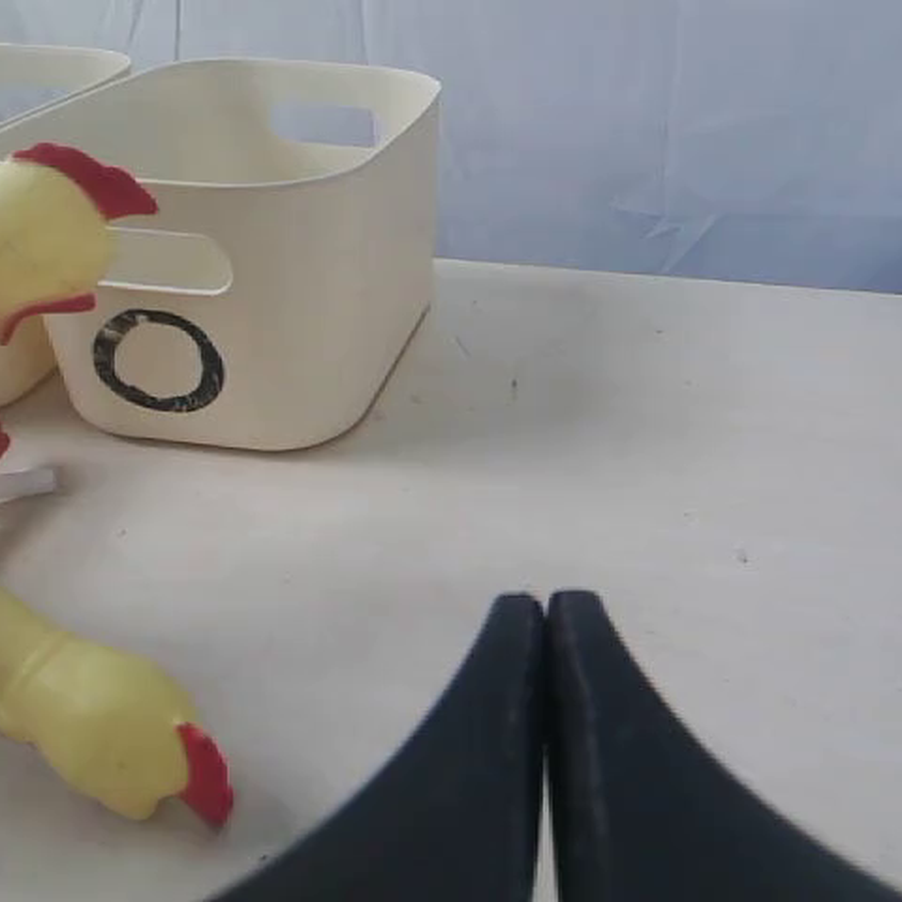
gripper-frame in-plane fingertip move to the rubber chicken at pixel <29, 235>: left by 6.5 in / up by 0.8 in
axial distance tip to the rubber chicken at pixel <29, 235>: 8.1 in
